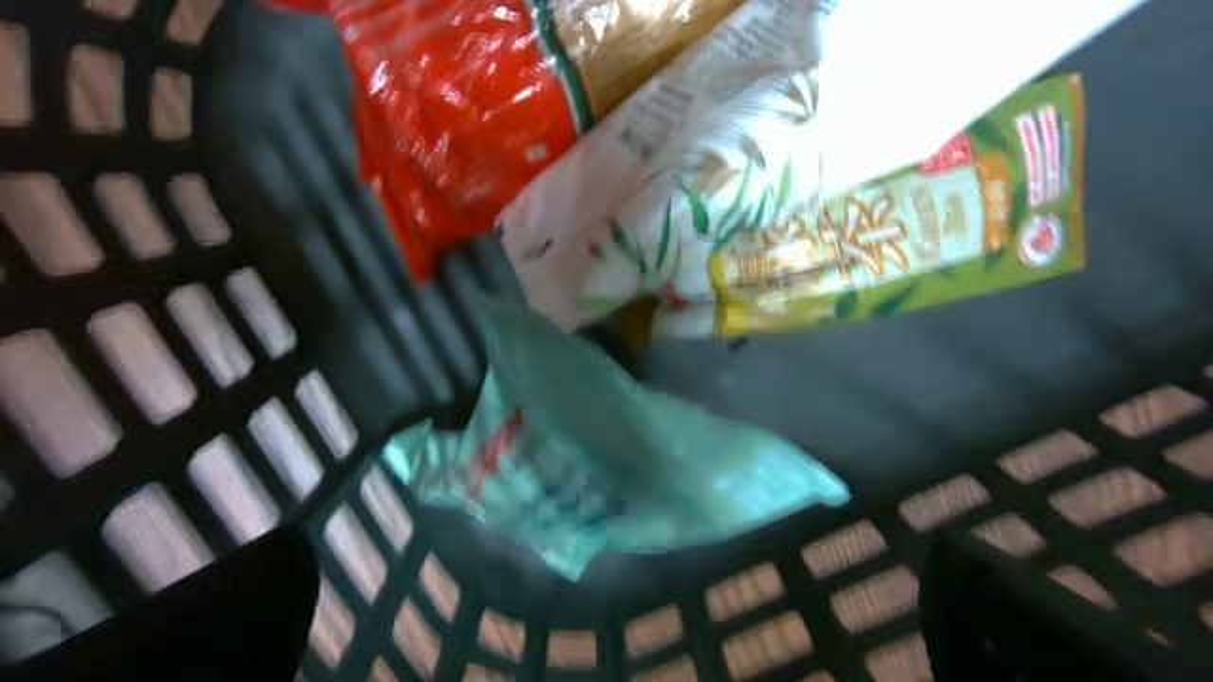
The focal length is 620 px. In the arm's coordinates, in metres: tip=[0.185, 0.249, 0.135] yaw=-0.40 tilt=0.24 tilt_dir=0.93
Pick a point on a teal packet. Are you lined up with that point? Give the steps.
Teal packet: pixel (592, 465)
Spot straight below the gripper: (594, 463)
Gap right in the picture ≈ -0.001 m
Gap up in the picture ≈ -0.001 m
Picture right, in the arm's axes = (cos(yaw), sin(yaw)) = (cos(-0.40), sin(-0.40)) = (0.921, -0.389)
Picture up, in the arm's axes = (-sin(yaw), cos(yaw)) = (0.389, 0.921)
Move = gap right * picture right + gap up * picture up = -0.001 * (0.921, -0.389) + (-0.001) * (0.389, 0.921) = (-0.001, -0.001) m
Goal = tip + move = (0.185, 0.249) + (-0.001, -0.001) = (0.184, 0.248) m
Length of the move = sqrt((-0.001)^2 + (-0.001)^2) = 0.001 m
Lined up (within 0.02 m)? 0.001 < 0.02, so yes
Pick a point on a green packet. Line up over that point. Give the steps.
Green packet: pixel (958, 228)
Spot straight below the gripper: (594, 463)
Gap right in the picture ≈ 0.096 m
Gap up in the picture ≈ 0.048 m
Picture right, in the arm's axes = (cos(yaw), sin(yaw)) = (cos(-0.40), sin(-0.40)) = (0.921, -0.389)
Picture up, in the arm's axes = (-sin(yaw), cos(yaw)) = (0.389, 0.921)
Move = gap right * picture right + gap up * picture up = 0.096 * (0.921, -0.389) + 0.048 * (0.389, 0.921) = (0.107, 0.007) m
Goal = tip + move = (0.185, 0.249) + (0.107, 0.007) = (0.292, 0.256) m
Length of the move = sqrt(0.107^2 + 0.007^2) = 0.107 m
Lined up to begin with (within 0.02 m)? 0.107 >= 0.02, so no
